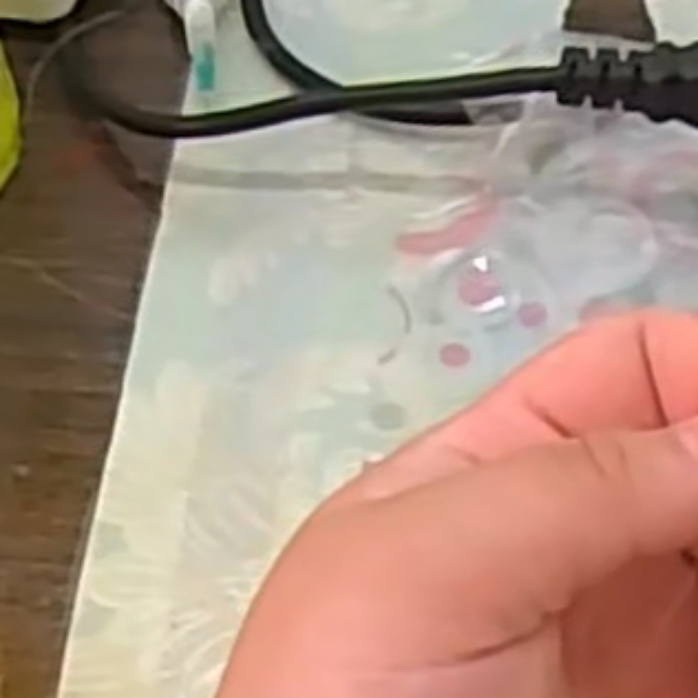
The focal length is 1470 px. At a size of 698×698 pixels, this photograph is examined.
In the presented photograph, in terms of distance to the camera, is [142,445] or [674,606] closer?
[674,606]

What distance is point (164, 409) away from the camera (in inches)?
14.71

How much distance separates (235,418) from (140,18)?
0.505 feet

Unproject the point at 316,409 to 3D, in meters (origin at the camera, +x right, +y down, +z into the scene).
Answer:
(-0.008, 0.016, 0.375)

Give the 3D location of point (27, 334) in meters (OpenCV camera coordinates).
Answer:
(-0.084, -0.004, 0.392)

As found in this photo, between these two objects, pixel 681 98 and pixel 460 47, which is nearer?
pixel 681 98

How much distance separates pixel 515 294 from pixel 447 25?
0.355 feet

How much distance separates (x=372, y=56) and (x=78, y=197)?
0.097 metres

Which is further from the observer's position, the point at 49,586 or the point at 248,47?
the point at 248,47

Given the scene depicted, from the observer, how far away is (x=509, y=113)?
0.411 metres

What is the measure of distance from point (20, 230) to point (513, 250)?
0.449 feet

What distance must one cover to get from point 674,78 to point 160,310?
5.68 inches

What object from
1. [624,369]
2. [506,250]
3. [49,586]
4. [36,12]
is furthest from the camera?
[36,12]

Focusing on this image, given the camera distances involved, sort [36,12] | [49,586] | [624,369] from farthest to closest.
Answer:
[36,12] > [49,586] > [624,369]

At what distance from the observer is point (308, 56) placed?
443 millimetres

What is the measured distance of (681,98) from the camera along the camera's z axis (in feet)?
1.174

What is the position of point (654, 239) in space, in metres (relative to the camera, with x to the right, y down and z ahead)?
(0.082, -0.029, 0.395)

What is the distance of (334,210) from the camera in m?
0.412

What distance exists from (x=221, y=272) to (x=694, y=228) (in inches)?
5.03

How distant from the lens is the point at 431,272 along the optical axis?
395 millimetres

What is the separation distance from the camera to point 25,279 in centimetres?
40.3

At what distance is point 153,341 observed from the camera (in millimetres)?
387

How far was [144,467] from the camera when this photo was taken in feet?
1.194
